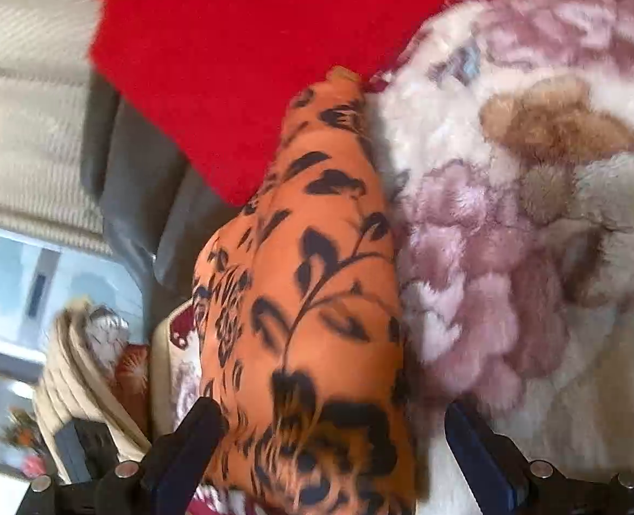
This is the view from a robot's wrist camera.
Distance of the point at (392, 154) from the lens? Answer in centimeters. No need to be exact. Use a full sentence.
The estimated depth of the point at (392, 154) from the camera is 22 centimeters.
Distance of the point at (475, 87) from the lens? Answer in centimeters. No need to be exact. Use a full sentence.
From where the picture was taken, the point at (475, 87) is about 16 centimeters away.
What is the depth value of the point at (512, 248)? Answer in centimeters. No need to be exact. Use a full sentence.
Along the camera's viewing axis, the point at (512, 248) is 12 centimeters out.
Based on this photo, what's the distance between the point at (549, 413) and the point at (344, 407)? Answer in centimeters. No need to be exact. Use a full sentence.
The straight-line distance between the point at (549, 413) and the point at (344, 407) is 7 centimeters.
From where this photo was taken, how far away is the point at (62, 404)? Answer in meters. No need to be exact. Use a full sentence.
Looking through the camera, the point at (62, 404) is about 0.52 meters away.
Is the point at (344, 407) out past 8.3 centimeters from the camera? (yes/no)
yes
